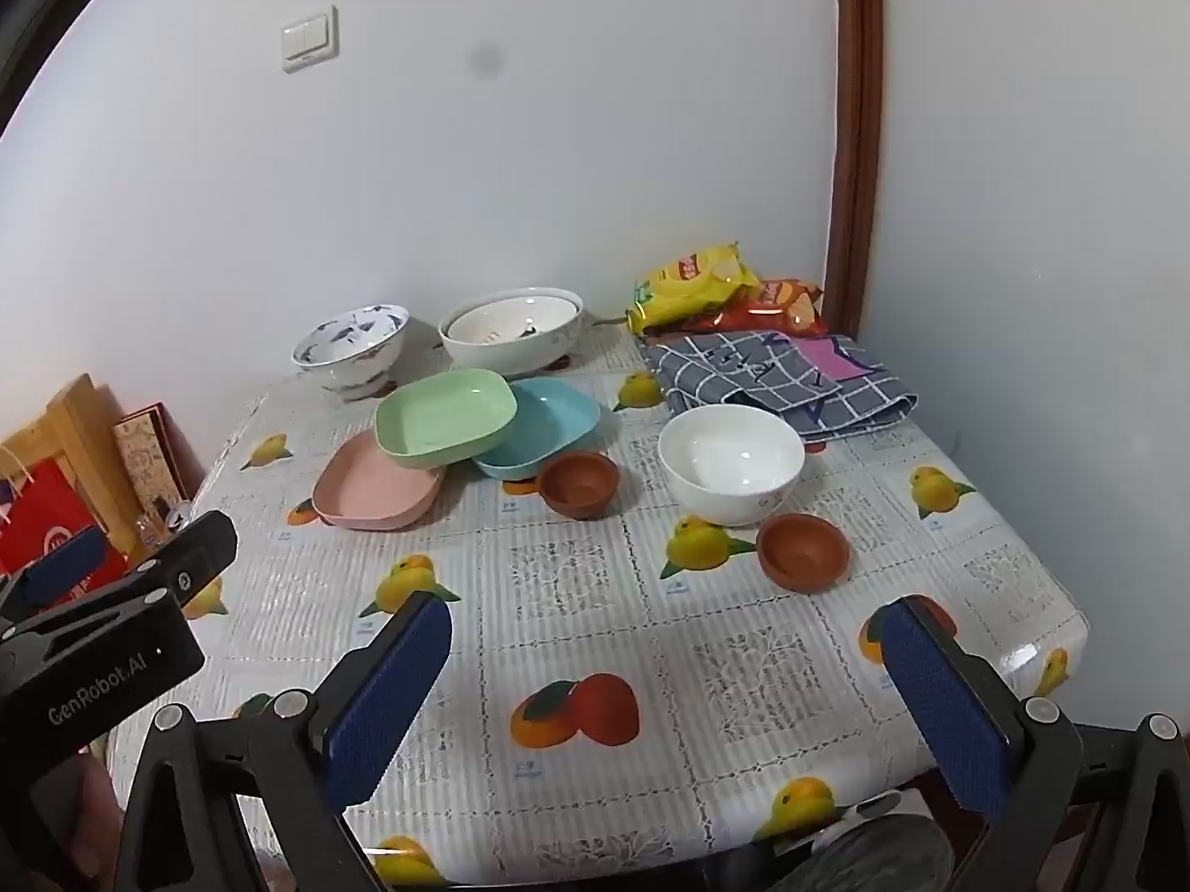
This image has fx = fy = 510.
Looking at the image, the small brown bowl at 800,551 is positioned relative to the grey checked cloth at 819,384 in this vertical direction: down.
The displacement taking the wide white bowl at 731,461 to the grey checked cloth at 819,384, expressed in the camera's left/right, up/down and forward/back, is 11.2cm right, 8.5cm up and 9.4cm forward.
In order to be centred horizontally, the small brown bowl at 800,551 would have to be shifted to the left.
